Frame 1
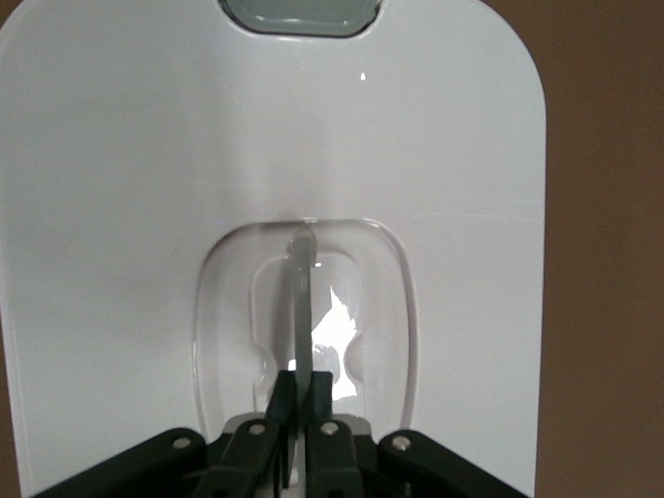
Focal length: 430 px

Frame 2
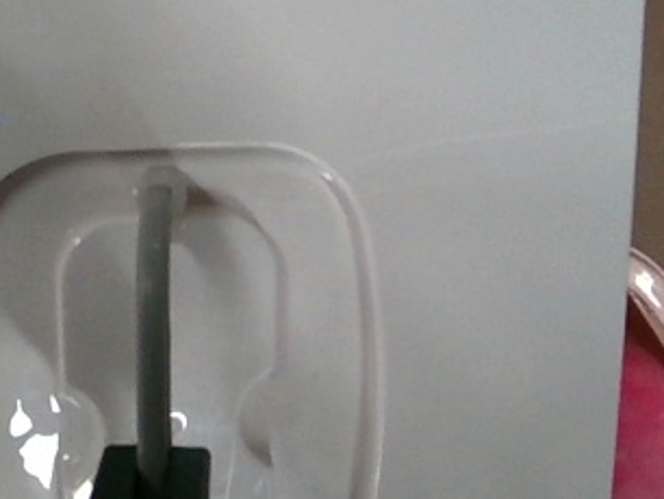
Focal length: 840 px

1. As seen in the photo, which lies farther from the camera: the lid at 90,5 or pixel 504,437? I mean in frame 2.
pixel 504,437
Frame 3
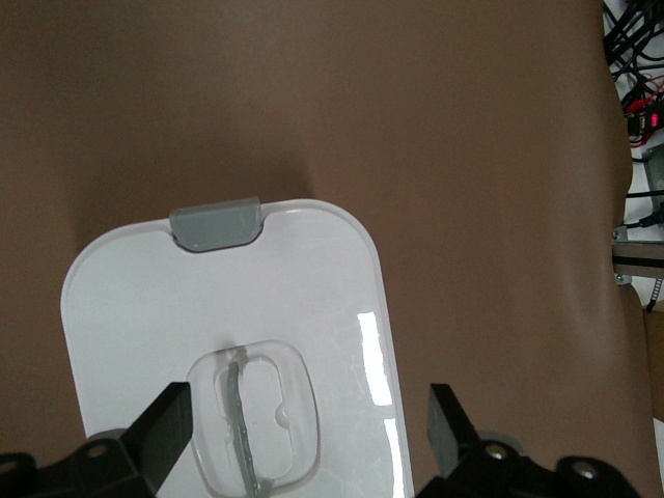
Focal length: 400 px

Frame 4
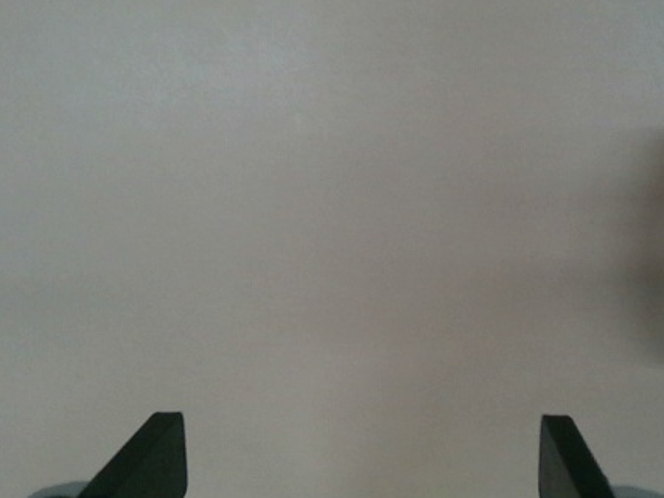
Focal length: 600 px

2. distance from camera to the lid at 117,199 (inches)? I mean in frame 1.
approximately 6.5 inches
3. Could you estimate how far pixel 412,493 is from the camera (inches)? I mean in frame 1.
approximately 4.1 inches
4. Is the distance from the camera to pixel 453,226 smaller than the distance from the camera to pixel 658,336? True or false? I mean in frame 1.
true
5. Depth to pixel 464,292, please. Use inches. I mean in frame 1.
approximately 8.0 inches
